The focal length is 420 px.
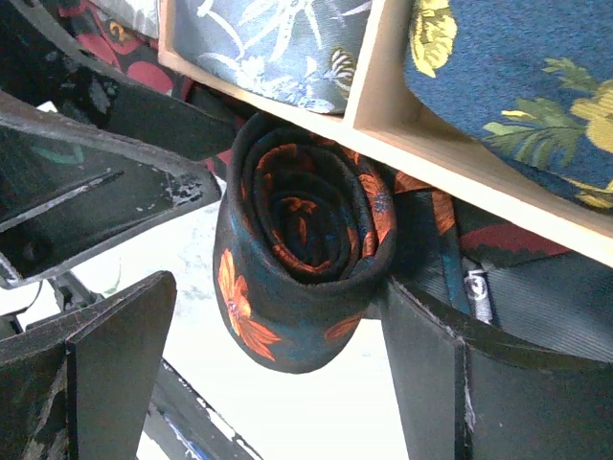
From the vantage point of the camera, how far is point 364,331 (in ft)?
0.713

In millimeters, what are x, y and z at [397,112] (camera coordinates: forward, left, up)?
(148, -32, 41)

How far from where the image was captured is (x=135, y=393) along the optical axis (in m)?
0.111

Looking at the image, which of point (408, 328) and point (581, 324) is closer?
point (408, 328)

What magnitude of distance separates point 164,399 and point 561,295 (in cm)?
37.0

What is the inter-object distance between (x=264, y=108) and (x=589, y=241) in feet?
0.367

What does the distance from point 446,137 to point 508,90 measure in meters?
0.058

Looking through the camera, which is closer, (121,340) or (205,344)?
(121,340)

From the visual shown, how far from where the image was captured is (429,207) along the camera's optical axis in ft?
0.564

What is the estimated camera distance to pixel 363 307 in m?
0.145

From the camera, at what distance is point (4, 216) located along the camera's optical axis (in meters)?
0.147

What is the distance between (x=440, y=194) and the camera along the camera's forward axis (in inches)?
6.60

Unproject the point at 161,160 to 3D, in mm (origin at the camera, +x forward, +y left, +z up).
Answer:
(149, 53, 25)

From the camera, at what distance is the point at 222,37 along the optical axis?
0.146 m

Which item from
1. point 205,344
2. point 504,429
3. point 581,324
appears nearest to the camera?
point 504,429

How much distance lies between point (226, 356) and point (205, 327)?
1.15 inches

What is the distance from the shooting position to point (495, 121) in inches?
3.86

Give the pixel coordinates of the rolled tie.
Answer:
[299, 229]
